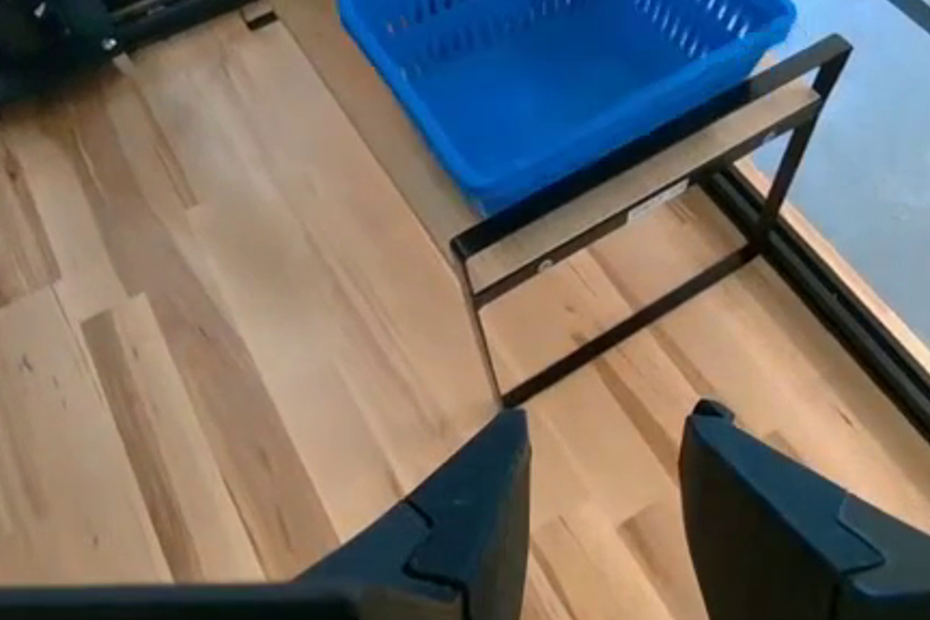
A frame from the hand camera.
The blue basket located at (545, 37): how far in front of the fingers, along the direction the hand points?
11.6 inches.
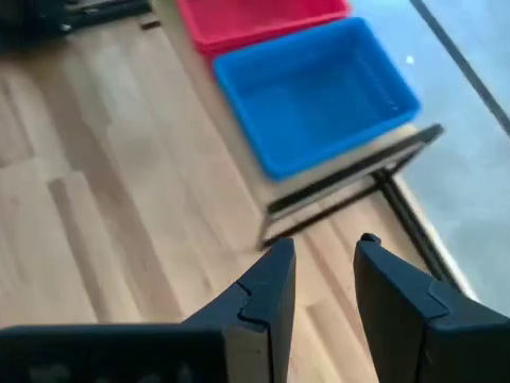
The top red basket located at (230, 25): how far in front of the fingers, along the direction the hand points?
13.5 inches.
